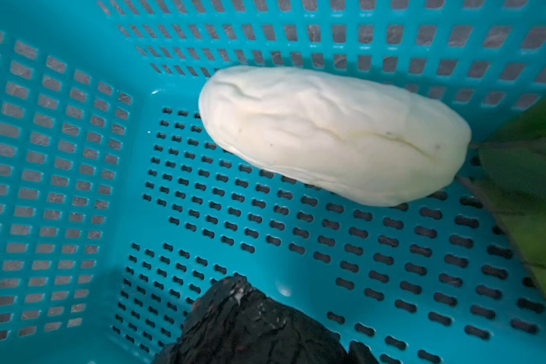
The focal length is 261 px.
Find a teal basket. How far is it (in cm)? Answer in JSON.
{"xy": [41, 194], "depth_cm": 16.3}
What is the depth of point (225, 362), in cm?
7.4
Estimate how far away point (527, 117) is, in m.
0.101
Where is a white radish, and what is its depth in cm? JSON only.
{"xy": [330, 132], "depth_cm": 10.2}
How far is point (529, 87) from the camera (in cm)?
9.9
